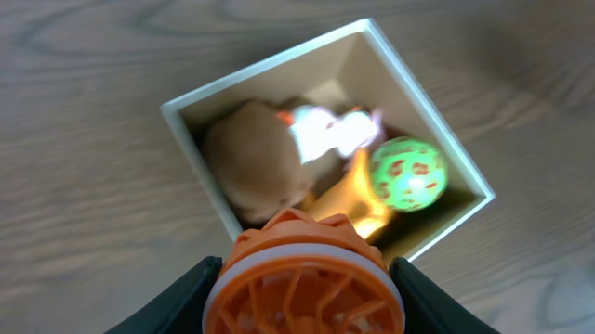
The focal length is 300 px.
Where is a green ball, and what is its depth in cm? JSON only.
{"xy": [407, 165], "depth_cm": 23.9}
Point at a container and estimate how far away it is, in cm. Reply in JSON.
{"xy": [344, 69], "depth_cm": 32.3}
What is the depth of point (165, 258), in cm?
28.1
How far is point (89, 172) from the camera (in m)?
0.288
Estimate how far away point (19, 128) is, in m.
0.288
